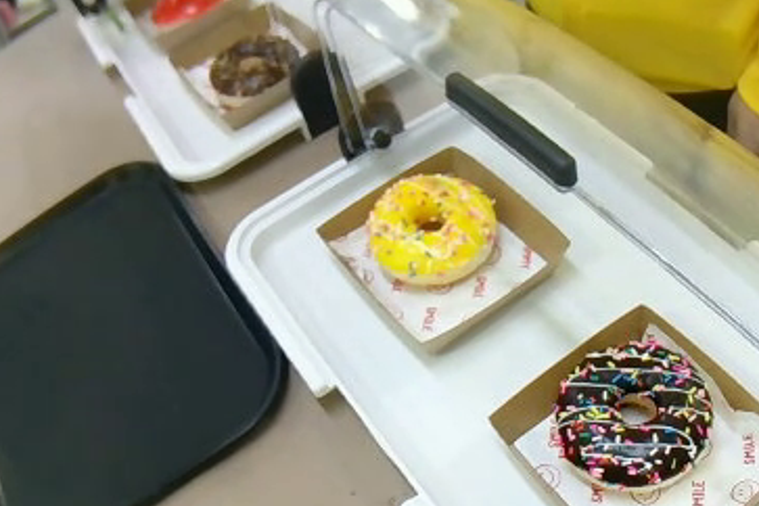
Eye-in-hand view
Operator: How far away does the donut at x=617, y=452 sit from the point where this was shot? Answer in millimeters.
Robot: about 416 mm
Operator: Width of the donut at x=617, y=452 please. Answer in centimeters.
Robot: about 9.2 cm
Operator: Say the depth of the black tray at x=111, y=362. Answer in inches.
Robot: about 21.7 in
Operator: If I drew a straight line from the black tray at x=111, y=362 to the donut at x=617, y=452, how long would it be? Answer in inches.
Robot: about 15.3 in
